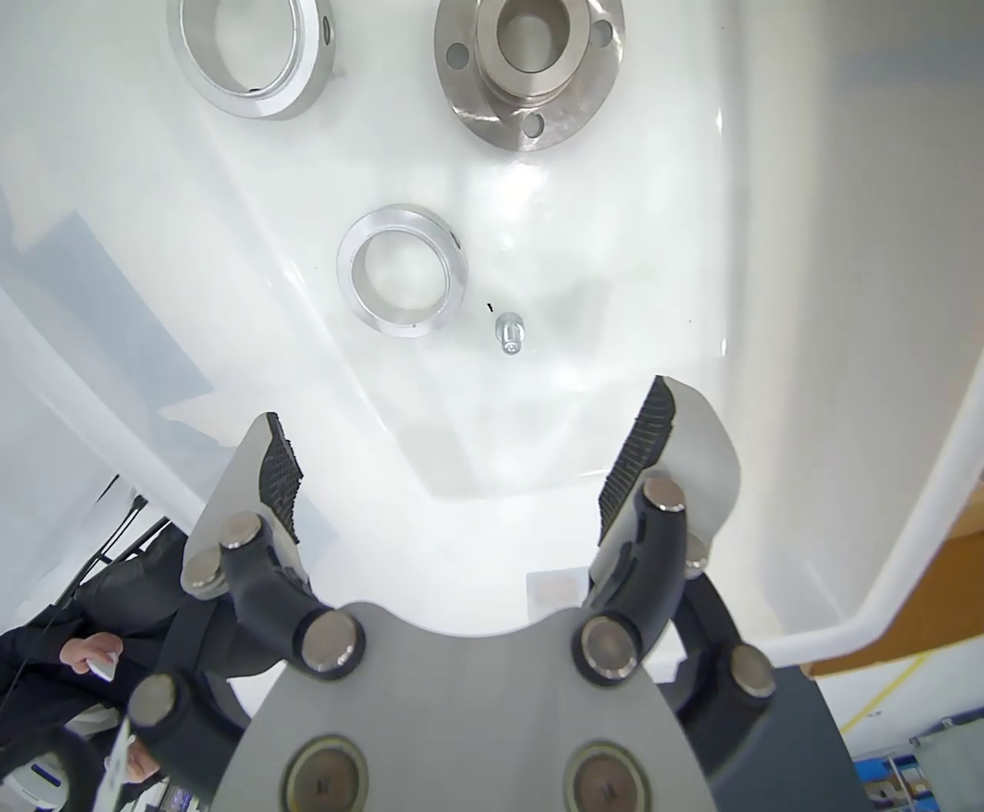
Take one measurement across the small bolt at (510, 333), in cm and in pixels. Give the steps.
Physical size ≈ 1.8 cm
Endpoints: (510, 312), (510, 354)
Size in the image = 354 - 312 = 42 px
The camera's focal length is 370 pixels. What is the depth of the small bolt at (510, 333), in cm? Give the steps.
Depth = focal length · physical size / size in the image = 370 · 1.8 / 42 = 15.9 cm
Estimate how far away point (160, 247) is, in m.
0.154
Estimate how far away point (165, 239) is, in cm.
15.2
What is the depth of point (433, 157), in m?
0.128
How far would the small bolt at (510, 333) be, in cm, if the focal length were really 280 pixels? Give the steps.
Depth = focal length · physical size / size in the image = 280 · 1.8 / 42 = 12.0 cm
